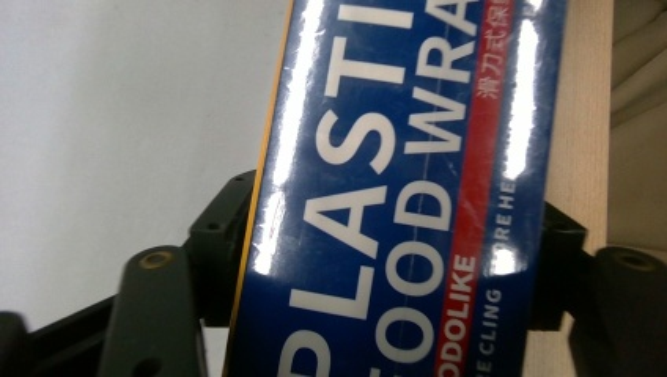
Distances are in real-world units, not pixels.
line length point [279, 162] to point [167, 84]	13 cm
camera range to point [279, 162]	7 cm
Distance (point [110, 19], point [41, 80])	4 cm
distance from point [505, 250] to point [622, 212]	16 cm
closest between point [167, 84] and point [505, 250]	point [505, 250]
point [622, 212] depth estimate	17 cm
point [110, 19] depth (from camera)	17 cm
